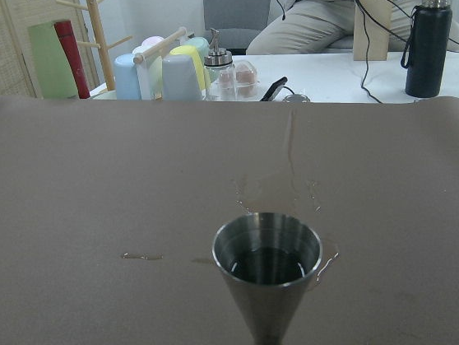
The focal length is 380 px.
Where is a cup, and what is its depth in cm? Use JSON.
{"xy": [266, 254], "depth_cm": 18.5}
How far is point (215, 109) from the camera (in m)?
0.62
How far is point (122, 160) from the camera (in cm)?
49.3
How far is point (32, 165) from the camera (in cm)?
50.1
